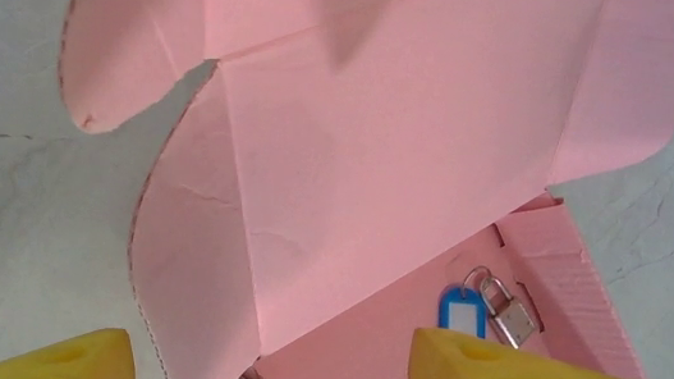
The little silver padlock at column 512, row 320 doesn't move. Which way, right or left, does the box at column 376, row 153 need to travel in the image to reach it? Format: JSON
Answer:
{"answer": "right"}
is the claw on the right of the small blue plastic key tag at column 459, row 309? Format: JSON
Answer:
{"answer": false}
How does the small blue plastic key tag at column 459, row 309 compare with the box at column 376, row 153 in distance from the camera? Answer farther or closer. Format: JSON
Answer:
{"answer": "farther"}
Picture-wise, does getting the box at column 376, row 153 to the little silver padlock at column 512, row 320 require moving it down or up? Format: JSON
Answer:
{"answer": "down"}
If the small blue plastic key tag at column 459, row 309 were slid to the box at column 376, row 153, which way would it move in the image, down or up? Format: JSON
Answer:
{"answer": "up"}
Taking the little silver padlock at column 512, row 320 as the reference, is the box at column 376, row 153 farther or closer from the camera's point of view? Format: JSON
Answer:
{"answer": "closer"}
